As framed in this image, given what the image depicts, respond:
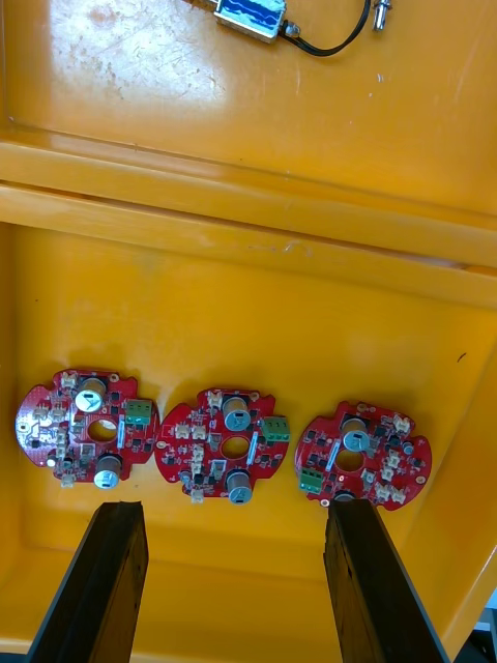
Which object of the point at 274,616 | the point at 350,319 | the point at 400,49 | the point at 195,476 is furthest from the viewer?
the point at 274,616

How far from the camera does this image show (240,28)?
0.188m

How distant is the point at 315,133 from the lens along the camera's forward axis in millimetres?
213

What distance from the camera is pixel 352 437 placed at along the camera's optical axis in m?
0.258

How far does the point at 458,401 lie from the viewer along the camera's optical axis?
0.273 meters

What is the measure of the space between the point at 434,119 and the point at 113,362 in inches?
9.09

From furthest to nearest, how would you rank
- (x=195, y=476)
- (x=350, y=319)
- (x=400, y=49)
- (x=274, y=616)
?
(x=274, y=616), (x=195, y=476), (x=350, y=319), (x=400, y=49)

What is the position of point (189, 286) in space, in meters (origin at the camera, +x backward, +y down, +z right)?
(-0.243, -0.021, -0.029)

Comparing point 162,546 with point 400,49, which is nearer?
point 400,49

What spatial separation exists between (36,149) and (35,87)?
76 millimetres

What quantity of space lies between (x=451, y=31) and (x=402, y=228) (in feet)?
0.371

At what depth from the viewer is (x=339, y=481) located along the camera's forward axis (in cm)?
28.8

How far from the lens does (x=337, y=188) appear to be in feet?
0.728

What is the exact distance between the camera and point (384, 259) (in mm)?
172

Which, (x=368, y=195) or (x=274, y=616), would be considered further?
(x=274, y=616)

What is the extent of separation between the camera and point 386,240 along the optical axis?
0.555 ft

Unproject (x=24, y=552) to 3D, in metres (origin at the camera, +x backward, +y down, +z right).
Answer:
(-0.317, 0.183, -0.169)

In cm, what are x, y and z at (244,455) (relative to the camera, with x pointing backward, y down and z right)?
(-28.0, 9.2, 0.4)

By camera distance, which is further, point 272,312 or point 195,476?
point 195,476

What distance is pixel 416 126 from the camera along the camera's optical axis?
21.2 centimetres

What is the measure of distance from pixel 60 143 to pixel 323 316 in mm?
169

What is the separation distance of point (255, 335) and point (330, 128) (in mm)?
123

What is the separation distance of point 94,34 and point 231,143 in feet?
0.271
